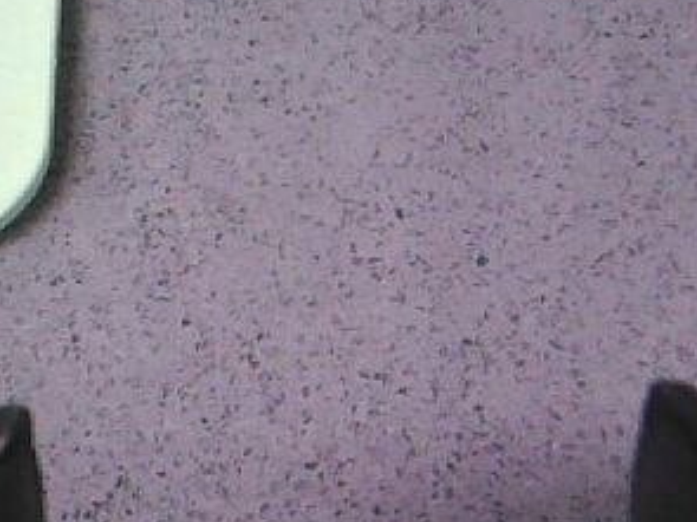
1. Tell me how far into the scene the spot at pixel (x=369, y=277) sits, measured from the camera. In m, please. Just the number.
0.323
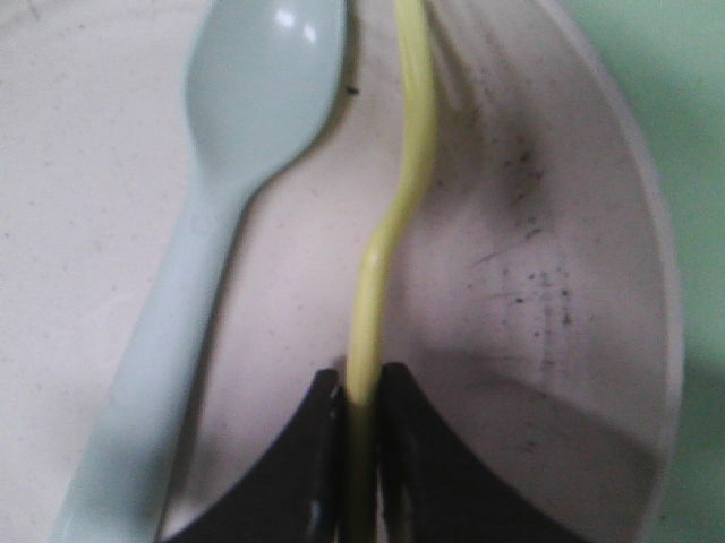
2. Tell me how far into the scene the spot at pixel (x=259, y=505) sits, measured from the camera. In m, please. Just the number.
0.068
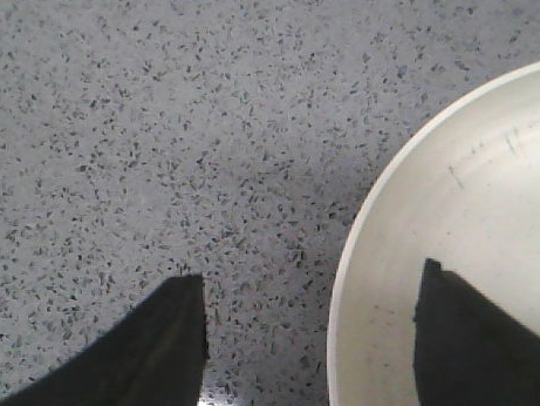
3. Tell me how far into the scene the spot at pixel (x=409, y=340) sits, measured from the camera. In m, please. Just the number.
0.196
